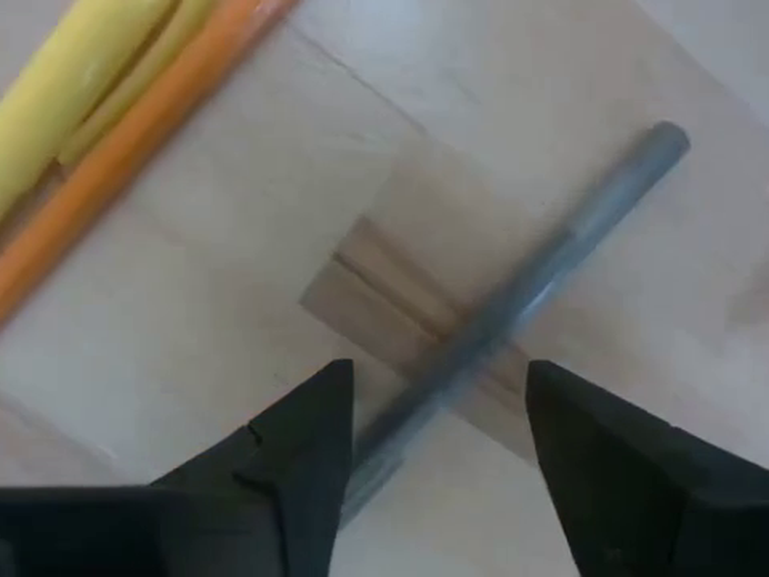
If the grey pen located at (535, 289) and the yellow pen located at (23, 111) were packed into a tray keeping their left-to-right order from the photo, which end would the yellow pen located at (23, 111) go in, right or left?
left
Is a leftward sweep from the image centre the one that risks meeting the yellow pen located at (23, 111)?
yes
